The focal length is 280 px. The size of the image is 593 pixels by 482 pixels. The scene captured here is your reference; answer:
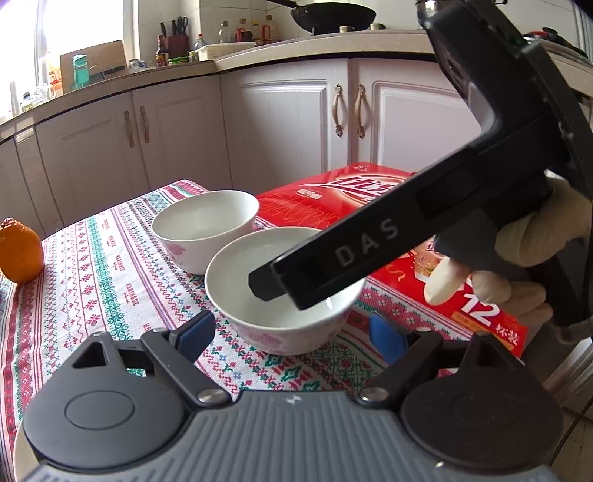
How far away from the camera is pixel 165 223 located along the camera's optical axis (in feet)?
0.874

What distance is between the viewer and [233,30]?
1.035m

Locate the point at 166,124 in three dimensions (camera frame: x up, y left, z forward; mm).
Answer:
(476, 482, 896)

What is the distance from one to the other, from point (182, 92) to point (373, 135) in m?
0.740

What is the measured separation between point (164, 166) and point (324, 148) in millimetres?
631

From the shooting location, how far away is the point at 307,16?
2.240 feet

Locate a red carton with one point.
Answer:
[368,196]

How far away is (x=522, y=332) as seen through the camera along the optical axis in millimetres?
190

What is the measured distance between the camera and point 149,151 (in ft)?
2.932

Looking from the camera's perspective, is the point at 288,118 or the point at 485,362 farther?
the point at 288,118

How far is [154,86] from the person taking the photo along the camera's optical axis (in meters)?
0.787

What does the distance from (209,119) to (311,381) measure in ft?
3.639

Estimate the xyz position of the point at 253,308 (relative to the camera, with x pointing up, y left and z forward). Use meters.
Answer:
(-0.045, 0.030, 0.206)

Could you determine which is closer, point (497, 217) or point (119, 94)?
point (497, 217)

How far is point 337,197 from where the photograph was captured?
0.422m

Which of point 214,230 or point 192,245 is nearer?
point 192,245

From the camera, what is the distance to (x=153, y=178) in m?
0.951

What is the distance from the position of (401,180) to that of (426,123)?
7.22 inches
